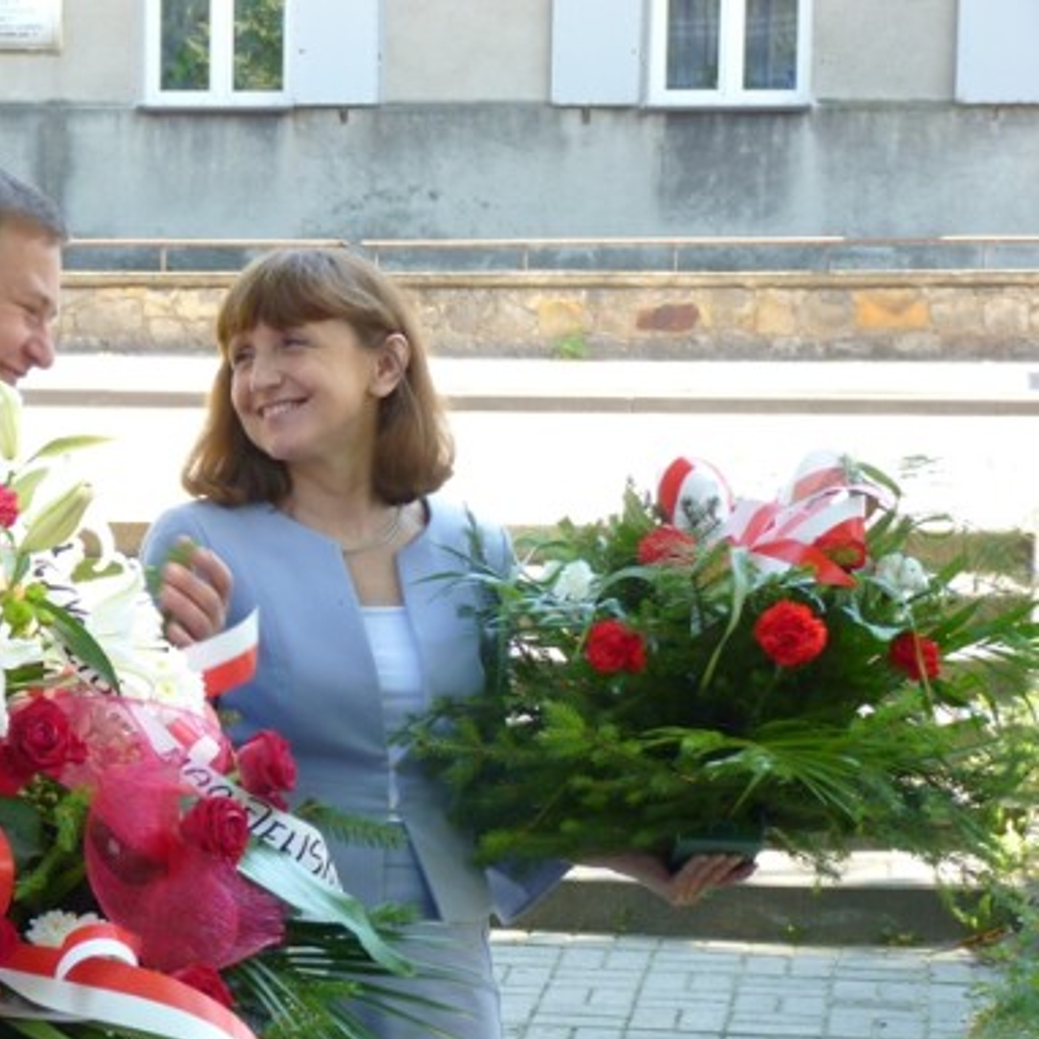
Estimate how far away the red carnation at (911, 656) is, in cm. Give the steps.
Edge pixels: (888, 656), (941, 656)
Physical span: about 6.5 cm
Apparent span = 941 - 888 = 53 px
Focal length: about 2960 px
Depth = focal length * physical span / apparent span = 2960 * 6.5 / 53 = 363.0 cm
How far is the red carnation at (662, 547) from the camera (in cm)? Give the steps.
Edge pixels: (636, 547), (695, 543)
Physical span: about 7.5 cm
Apparent span = sqrt((695 - 636)^2 + (547 - 543)^2) = 59 px
Depth = focal length * physical span / apparent span = 2960 * 7.5 / 59 = 376.3 cm
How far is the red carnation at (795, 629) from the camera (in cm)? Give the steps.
Edge pixels: (752, 633), (829, 633)
Physical span: about 9.0 cm
Apparent span = 829 - 752 = 77 px
Depth = focal length * physical span / apparent span = 2960 * 9.0 / 77 = 346.0 cm
